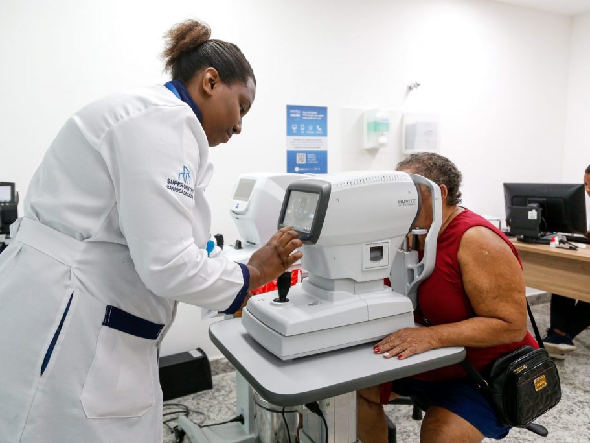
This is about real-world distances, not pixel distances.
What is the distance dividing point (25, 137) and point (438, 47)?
2939 mm

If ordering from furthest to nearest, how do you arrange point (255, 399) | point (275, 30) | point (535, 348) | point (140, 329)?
point (275, 30) → point (255, 399) → point (535, 348) → point (140, 329)

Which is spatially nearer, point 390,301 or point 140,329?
point 140,329

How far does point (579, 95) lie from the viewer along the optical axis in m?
4.15

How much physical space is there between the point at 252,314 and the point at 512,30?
12.6ft

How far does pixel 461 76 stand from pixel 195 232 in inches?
130

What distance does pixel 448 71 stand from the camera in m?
3.50

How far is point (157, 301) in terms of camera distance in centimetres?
95

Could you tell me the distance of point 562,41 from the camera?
13.6 feet

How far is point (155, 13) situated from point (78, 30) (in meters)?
0.41

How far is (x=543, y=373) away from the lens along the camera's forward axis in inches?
50.1

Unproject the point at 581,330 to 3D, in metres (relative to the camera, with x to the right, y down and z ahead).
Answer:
(1.95, 0.74, 2.96)

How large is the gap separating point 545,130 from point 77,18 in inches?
158

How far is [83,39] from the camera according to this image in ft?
7.35

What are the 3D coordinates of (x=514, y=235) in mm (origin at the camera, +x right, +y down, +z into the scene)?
(1521, 95, 3007)

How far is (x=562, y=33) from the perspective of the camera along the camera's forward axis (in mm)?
4116

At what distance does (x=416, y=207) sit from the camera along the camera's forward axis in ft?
3.77

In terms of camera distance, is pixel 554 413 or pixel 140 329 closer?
pixel 140 329

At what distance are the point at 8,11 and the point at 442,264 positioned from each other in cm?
231

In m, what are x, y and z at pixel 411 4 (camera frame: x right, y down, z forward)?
(0.87, -1.62, 3.23)

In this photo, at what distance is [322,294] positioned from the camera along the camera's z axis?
113cm

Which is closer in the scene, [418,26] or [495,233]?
[495,233]

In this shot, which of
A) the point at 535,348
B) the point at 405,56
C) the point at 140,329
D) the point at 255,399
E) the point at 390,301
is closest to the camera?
the point at 140,329
